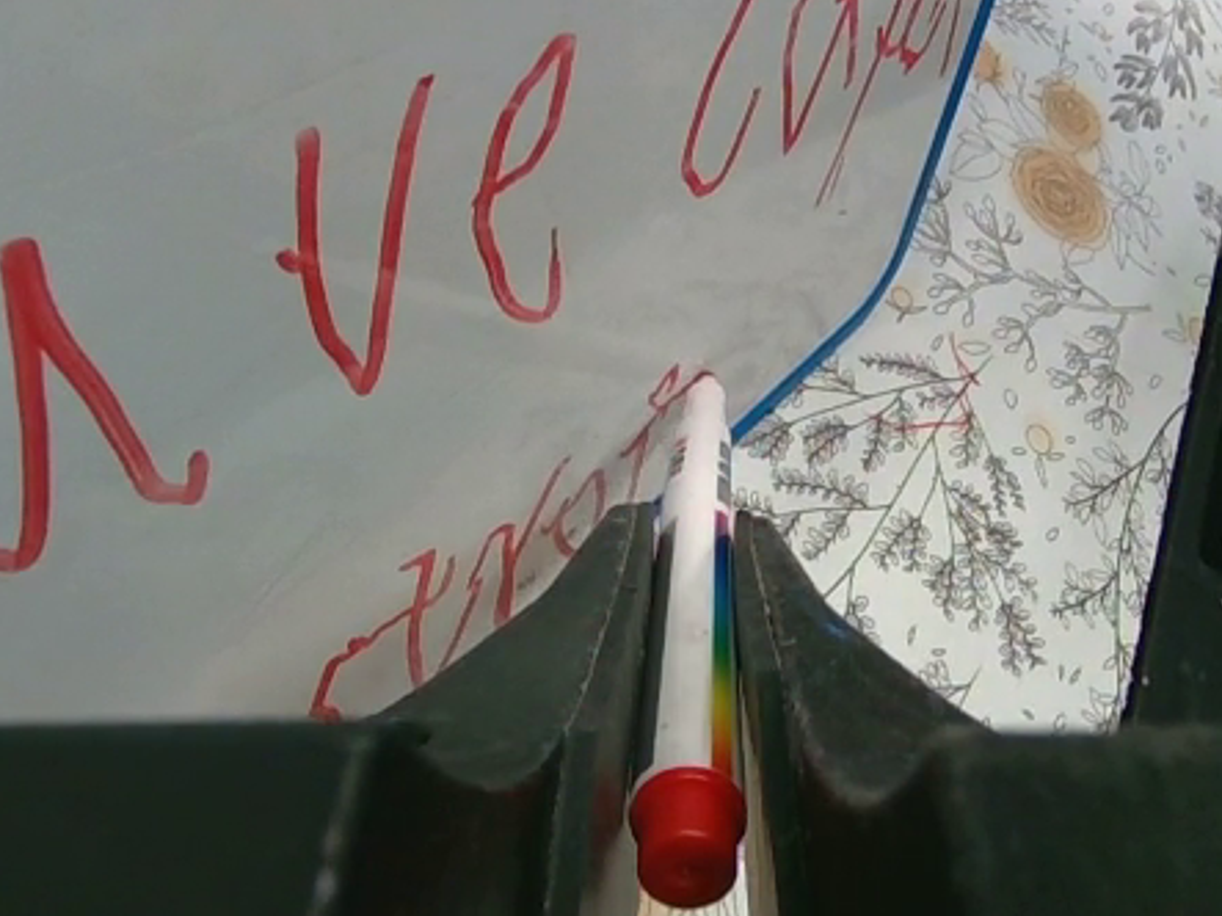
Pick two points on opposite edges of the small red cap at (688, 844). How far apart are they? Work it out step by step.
Real size ≈ 1.1 cm
Opposite edges: (688, 768), (688, 906)
Apparent size = 906 - 768 = 138 px
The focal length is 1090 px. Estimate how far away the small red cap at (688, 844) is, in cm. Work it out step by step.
Depth = focal length * real size / apparent size = 1090 * 1.1 / 138 = 8.7 cm
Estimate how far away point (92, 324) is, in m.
0.093
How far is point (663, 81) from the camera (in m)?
0.145
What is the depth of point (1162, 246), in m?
0.365
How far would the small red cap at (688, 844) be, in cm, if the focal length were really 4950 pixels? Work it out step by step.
Depth = focal length * real size / apparent size = 4950 * 1.1 / 138 = 39.5 cm
